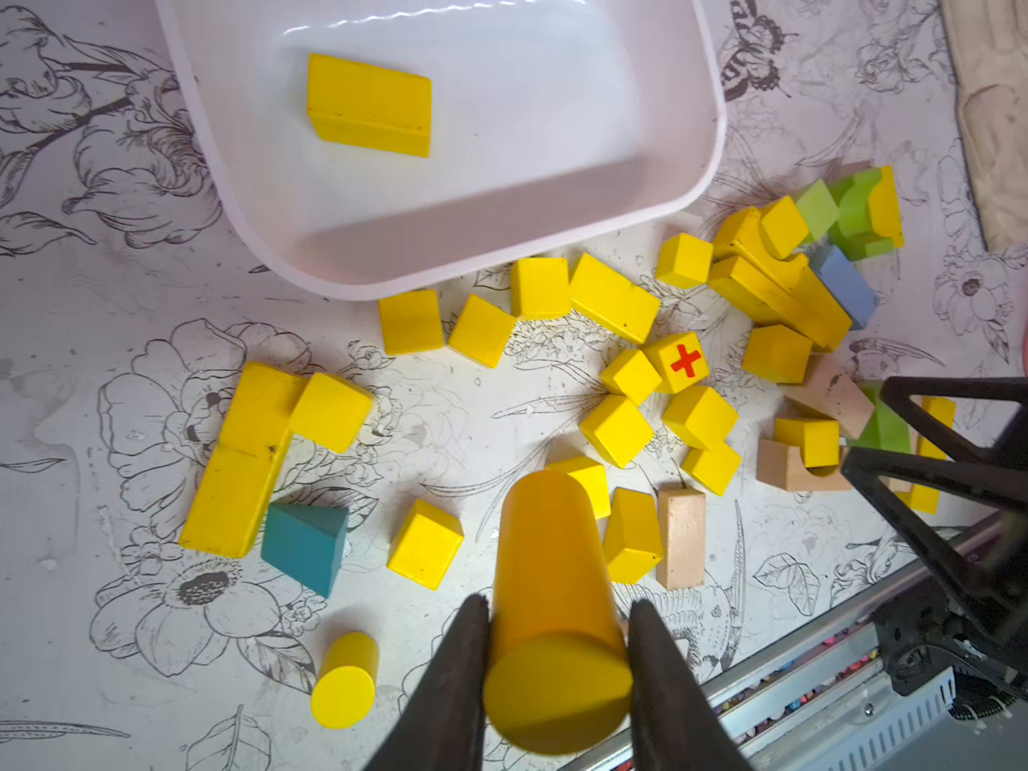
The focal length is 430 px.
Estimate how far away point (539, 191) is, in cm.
27.0
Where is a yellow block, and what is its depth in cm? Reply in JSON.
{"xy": [369, 105], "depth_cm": 21.8}
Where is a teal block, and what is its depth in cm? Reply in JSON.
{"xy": [305, 531], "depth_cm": 21.6}
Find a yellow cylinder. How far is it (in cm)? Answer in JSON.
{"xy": [558, 689], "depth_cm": 7.9}
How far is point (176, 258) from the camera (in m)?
0.223
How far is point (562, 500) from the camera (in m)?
0.122
